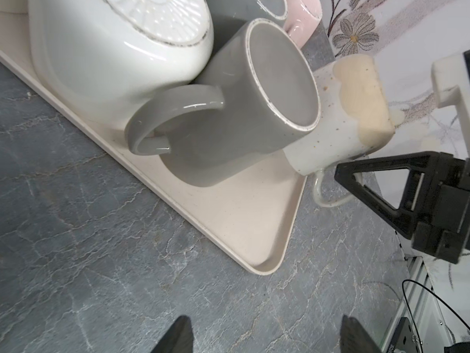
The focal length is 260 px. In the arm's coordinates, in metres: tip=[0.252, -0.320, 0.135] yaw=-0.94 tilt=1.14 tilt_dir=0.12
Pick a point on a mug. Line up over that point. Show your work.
Mug: at (343, 116)
Spot straight below the gripper: (130, 321)
Error right in the picture ≈ 0.097 m
Error up in the picture ≈ 0.143 m
Picture right, in the arm's axes = (cos(yaw), sin(yaw)) = (cos(-0.94), sin(-0.94)) = (0.590, -0.808)
Picture up, in the arm's axes = (-sin(yaw), cos(yaw)) = (0.808, 0.590)
Move = error right × picture right + error up × picture up = 0.097 × (0.590, -0.808) + 0.143 × (0.808, 0.590) = (0.173, 0.006) m
Target = tip + move = (0.252, -0.320) + (0.173, 0.006) = (0.425, -0.314) m
Length of the move = √(0.173² + 0.006²) = 0.173 m
Lined up already (within 0.02 m)? 0.173 ≥ 0.02, so no
